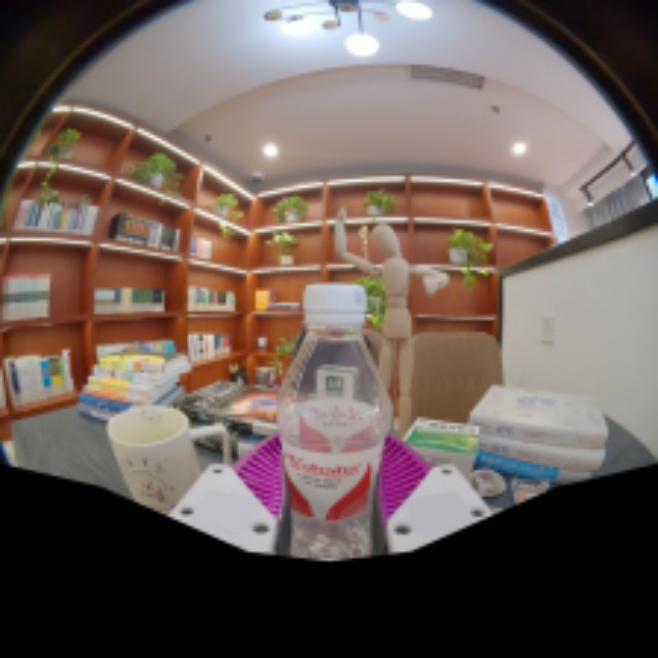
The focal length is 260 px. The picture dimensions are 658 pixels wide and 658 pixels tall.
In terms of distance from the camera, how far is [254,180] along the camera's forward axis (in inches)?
92.31

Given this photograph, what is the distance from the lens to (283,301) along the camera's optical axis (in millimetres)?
2555

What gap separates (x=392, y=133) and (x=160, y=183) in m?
1.80

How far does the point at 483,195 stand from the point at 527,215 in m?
0.57

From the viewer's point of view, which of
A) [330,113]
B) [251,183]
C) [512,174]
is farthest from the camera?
[251,183]

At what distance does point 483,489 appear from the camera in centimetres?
22.3

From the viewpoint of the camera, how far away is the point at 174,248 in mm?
1623

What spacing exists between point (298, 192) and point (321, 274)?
0.94 meters

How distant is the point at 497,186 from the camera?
1749 mm

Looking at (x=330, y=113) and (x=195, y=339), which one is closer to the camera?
(x=330, y=113)

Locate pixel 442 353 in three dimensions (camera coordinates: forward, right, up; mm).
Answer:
(898, 421, -97)

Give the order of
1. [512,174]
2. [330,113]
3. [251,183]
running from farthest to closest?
[251,183] → [512,174] → [330,113]

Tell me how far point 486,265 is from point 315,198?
1.77 metres

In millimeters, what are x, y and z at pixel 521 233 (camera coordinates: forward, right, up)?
(1831, 1859, 918)

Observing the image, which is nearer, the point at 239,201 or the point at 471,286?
the point at 471,286

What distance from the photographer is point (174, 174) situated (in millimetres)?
1331

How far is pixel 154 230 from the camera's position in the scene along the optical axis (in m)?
1.40

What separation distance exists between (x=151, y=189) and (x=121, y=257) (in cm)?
50.5

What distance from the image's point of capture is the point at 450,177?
6.170 feet

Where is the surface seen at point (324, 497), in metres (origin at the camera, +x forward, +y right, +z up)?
(0.098, -0.002, -0.077)

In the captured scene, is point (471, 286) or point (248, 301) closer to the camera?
point (471, 286)

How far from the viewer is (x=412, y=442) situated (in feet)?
0.81

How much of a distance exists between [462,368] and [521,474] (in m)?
0.71
